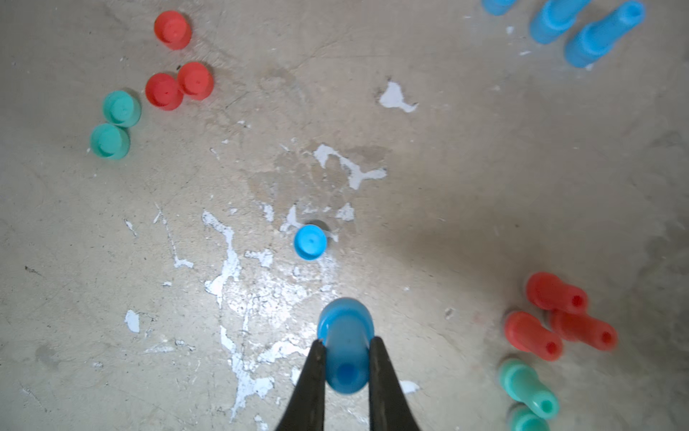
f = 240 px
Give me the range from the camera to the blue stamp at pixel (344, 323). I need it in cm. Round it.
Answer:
10cm
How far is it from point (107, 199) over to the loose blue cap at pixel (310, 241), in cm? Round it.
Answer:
17cm
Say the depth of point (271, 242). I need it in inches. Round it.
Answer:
8in
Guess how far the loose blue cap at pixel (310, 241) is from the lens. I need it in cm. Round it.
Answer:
20cm
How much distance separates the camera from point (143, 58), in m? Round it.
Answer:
0.20m
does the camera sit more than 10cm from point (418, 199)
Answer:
yes
